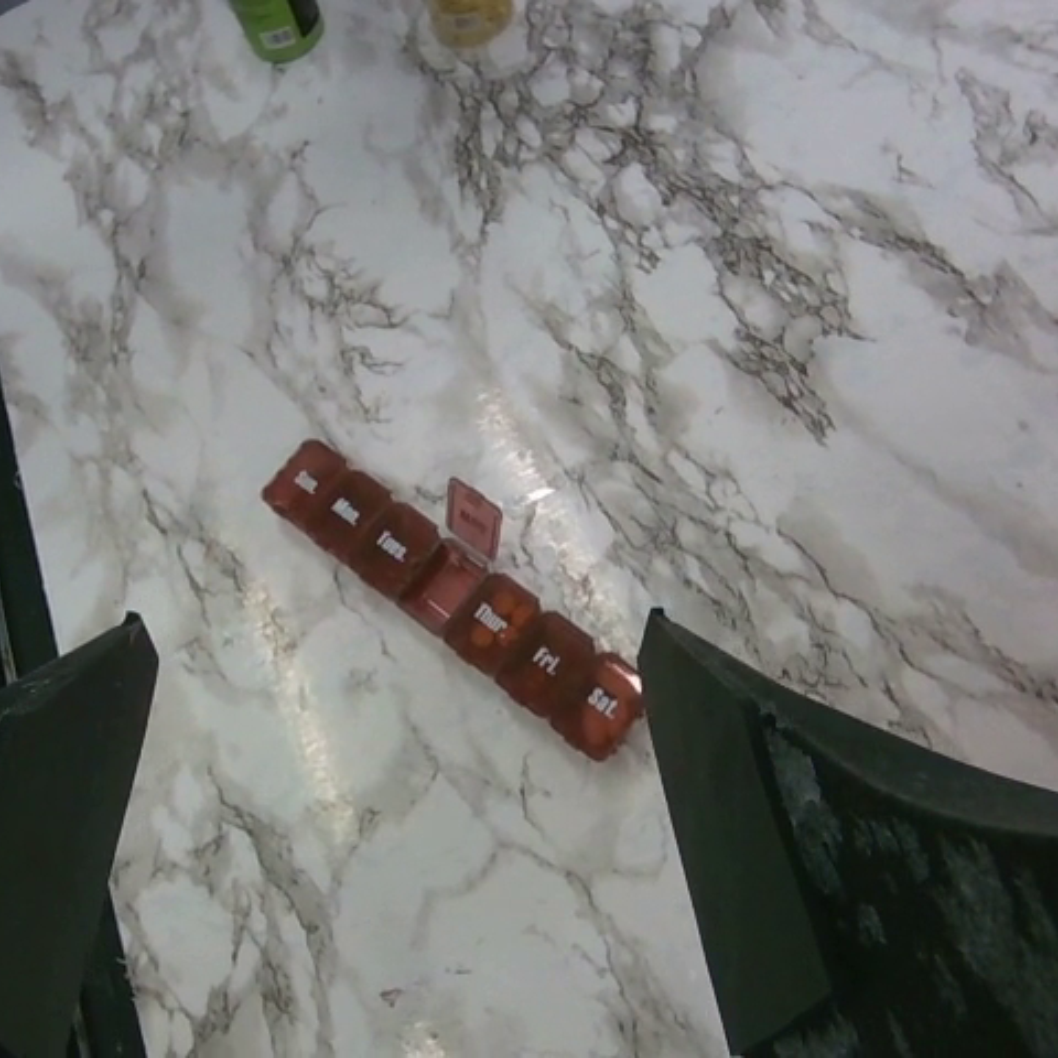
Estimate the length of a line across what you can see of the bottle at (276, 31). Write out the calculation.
Actual span ≈ 4.5 cm
Opposite edges: (245, 31), (320, 31)
Span in pixels = 320 - 245 = 75 px
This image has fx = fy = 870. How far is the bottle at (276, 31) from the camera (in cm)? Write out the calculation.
Depth = focal length × actual span / span in pixels = 870 × 4.5 / 75 = 52.2 cm
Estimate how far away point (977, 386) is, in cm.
38.0
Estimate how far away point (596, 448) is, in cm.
40.9
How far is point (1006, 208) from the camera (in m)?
0.405
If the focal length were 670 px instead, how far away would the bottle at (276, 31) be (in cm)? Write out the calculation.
Depth = focal length × actual span / span in pixels = 670 × 4.5 / 75 = 40.2 cm
